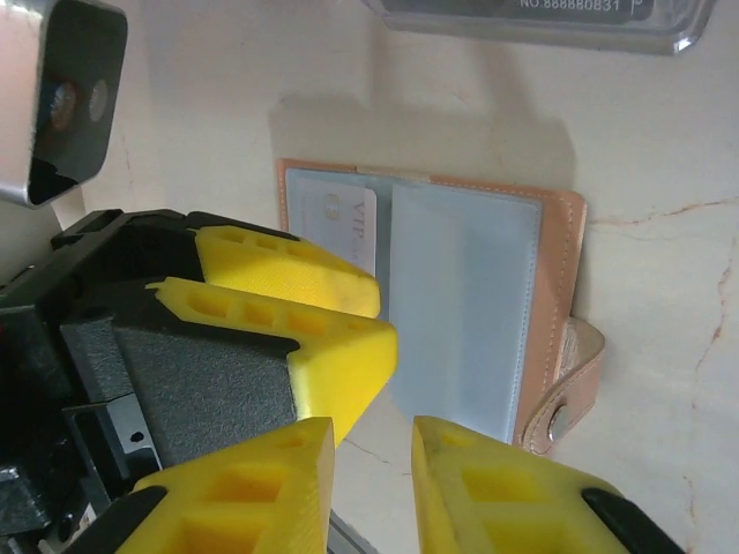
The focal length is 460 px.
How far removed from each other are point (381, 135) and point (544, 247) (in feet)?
0.279

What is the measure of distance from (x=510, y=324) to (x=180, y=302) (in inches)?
4.12

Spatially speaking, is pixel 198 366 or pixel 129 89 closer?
pixel 198 366

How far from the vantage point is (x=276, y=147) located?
24.5 cm

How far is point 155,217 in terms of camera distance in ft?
0.486

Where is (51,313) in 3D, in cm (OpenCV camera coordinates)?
(-7.0, 0.8, 9.9)

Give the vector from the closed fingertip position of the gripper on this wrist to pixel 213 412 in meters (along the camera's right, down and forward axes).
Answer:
(-0.036, -0.003, 0.008)

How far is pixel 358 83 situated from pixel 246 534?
17.6 cm

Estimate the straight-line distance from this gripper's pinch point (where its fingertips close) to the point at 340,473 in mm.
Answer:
204

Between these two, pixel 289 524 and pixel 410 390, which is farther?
pixel 410 390

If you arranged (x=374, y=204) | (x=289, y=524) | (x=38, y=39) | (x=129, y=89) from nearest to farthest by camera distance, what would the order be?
1. (x=289, y=524)
2. (x=38, y=39)
3. (x=374, y=204)
4. (x=129, y=89)

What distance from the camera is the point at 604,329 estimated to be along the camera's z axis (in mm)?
140

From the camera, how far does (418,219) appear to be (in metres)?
0.172

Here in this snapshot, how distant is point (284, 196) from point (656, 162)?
0.582 feet

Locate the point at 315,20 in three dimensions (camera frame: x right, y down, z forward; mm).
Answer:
(-23, -115, 201)

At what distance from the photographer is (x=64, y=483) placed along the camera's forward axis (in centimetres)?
10.5

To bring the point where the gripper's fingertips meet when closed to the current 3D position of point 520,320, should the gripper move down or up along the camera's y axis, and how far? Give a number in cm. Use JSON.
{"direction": "up", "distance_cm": 1.9}

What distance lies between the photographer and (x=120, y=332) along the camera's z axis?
0.094 meters

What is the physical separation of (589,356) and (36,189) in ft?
0.516

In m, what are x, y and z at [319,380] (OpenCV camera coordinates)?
(-0.011, 0.024, 0.104)

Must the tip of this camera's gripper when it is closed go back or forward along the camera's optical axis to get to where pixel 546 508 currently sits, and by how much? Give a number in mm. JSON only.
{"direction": "back", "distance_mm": 35}

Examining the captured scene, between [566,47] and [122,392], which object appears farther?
[566,47]

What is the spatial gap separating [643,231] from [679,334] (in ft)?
0.099

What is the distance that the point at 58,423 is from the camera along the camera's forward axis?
0.104 m

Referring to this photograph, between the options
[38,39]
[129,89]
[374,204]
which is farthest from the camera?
[129,89]

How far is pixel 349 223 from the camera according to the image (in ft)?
0.663

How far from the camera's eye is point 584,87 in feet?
0.421
